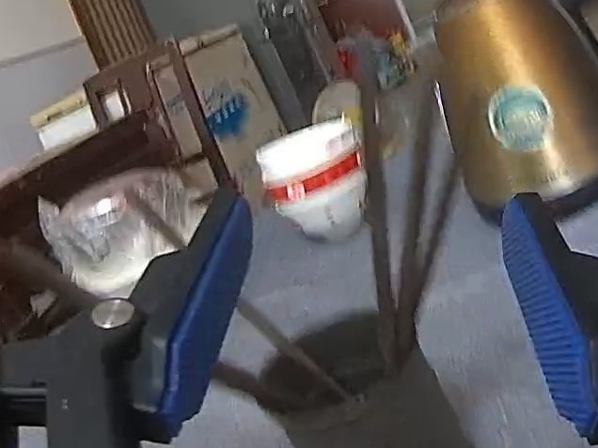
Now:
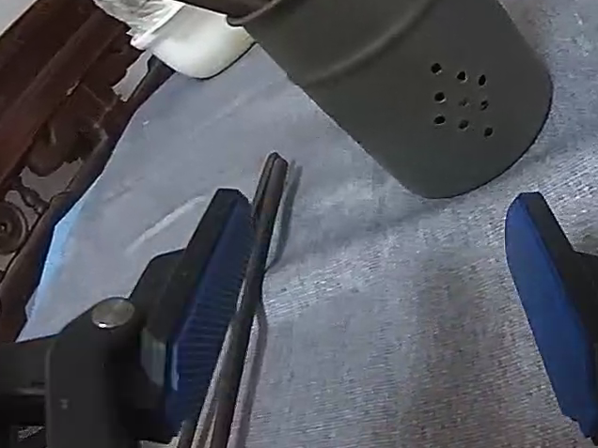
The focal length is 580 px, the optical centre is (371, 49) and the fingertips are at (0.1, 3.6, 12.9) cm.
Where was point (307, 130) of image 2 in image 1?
[258, 441]
